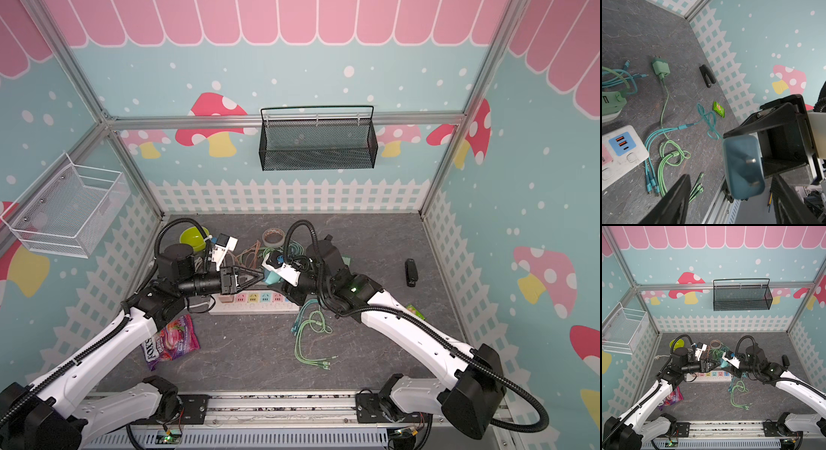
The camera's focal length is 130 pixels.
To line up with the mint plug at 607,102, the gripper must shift left.
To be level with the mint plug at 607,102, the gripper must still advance 132 mm.
